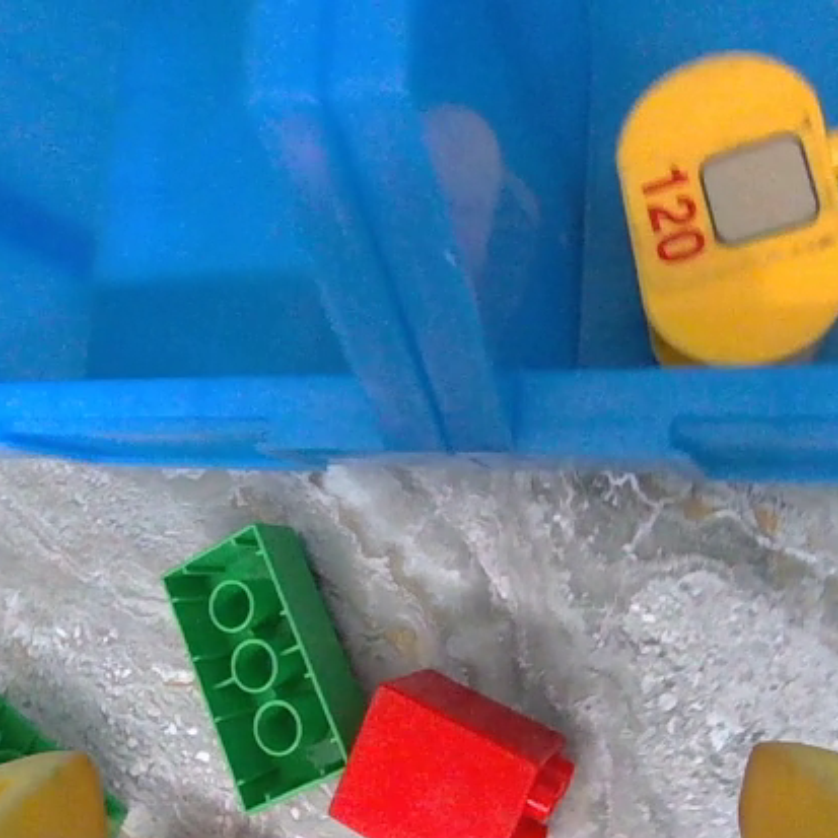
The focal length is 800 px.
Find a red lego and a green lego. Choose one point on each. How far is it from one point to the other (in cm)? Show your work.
Red lego: pixel (449, 784), depth ≈ 16.4 cm
Green lego: pixel (260, 662), depth ≈ 20.1 cm
Difference across the image ≈ 4.9 cm
Depth difference = 20.1 − 16.4 = 3.7 cm
Total distance = √(difference across the image² + depth difference²) = √(4.9² + 3.7²) = 6.1 cm
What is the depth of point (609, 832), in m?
0.181
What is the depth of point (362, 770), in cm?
17.0
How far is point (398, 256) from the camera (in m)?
0.112
